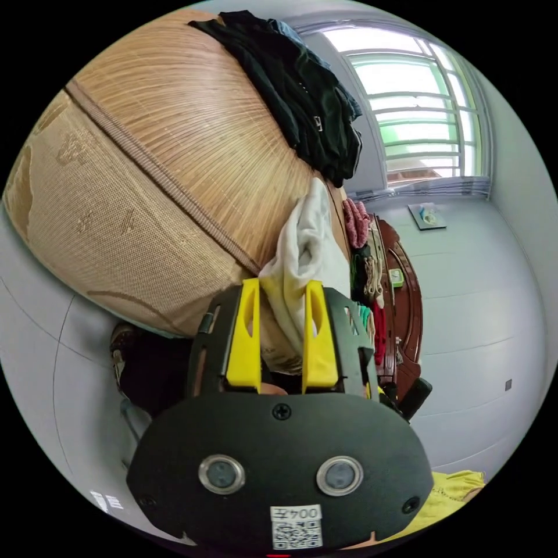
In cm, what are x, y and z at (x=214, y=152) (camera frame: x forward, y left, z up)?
(17.9, 9.3, 18.8)

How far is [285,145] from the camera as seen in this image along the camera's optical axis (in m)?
0.43

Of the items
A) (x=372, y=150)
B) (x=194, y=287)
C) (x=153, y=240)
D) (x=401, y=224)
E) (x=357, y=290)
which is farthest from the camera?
(x=401, y=224)

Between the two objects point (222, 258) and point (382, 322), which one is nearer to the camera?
point (222, 258)

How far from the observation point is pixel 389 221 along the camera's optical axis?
251.6 cm

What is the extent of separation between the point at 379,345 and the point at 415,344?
98.0cm

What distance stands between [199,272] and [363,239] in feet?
5.57

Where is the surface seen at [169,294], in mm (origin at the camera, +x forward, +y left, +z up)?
(171, 132, -12)

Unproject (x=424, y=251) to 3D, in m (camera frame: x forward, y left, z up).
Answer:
(1.972, -2.294, 0.509)

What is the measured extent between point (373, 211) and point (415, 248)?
3.660ft

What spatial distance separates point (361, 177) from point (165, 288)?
3297 mm

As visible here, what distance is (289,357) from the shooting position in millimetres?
412

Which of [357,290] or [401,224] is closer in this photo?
[357,290]

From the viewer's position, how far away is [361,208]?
1.43m

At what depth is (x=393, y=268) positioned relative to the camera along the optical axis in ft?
6.59

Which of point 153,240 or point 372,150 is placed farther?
point 372,150

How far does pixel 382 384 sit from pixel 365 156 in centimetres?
318.0

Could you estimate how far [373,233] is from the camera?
2.27 metres

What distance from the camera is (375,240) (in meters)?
2.19

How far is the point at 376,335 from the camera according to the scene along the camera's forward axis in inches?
43.11

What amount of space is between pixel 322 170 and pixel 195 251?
0.95 meters

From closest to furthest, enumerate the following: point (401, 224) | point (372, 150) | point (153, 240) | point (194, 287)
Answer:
point (153, 240) → point (194, 287) → point (372, 150) → point (401, 224)

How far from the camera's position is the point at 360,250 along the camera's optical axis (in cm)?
160.9
